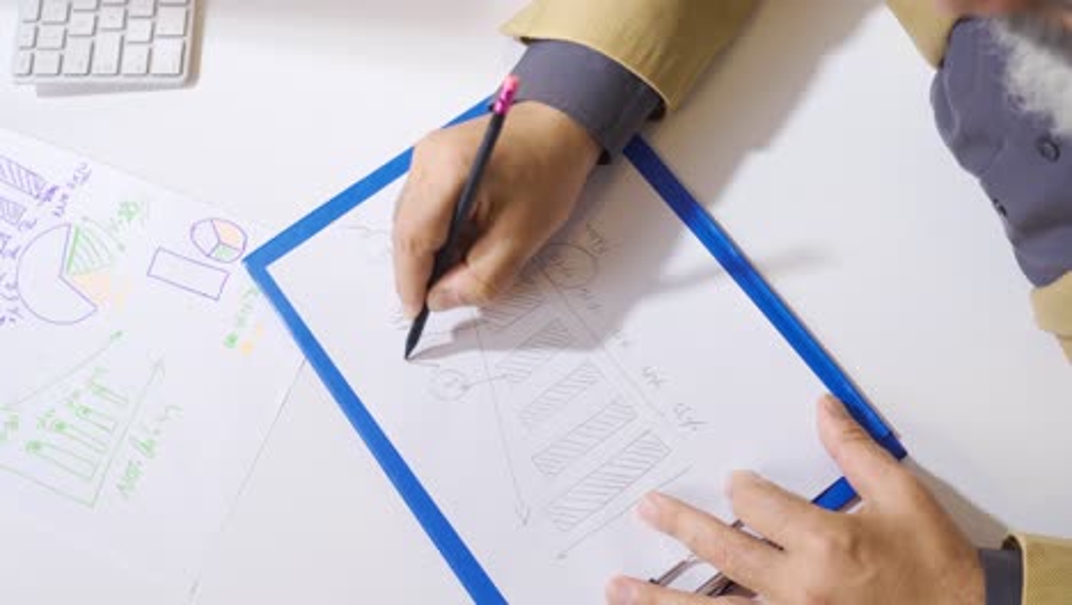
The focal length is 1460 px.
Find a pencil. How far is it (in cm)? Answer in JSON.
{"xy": [466, 205], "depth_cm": 81.4}
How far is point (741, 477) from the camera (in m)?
0.806
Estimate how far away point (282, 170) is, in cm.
88.4
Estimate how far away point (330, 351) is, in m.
0.839
